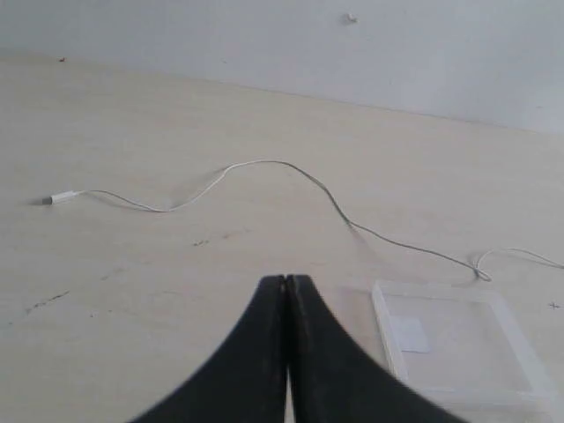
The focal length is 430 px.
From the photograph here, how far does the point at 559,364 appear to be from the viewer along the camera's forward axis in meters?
0.342

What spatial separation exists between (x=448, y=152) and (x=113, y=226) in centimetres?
45.7

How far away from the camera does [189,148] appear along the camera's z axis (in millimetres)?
501

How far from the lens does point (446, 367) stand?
32.1cm

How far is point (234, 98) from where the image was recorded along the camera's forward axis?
63.4 centimetres

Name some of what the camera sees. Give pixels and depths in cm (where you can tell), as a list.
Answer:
- cable (304, 173)
- case (458, 339): 34.4 cm

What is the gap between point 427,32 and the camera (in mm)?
618

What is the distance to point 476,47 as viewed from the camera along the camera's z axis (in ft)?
2.067

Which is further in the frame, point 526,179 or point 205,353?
point 526,179

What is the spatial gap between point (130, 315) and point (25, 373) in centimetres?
6.9

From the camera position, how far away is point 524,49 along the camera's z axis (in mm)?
632

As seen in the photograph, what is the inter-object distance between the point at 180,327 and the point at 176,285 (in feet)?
0.128

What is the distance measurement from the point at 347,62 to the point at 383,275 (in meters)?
0.372

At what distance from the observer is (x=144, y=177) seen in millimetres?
441

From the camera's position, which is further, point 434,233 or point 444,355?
point 434,233

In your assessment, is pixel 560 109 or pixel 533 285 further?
pixel 560 109

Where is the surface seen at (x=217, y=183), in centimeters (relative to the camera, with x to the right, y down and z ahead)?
(-6.6, -0.9, 45.5)

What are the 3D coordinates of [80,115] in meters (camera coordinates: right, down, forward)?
(-0.236, -0.090, 0.516)
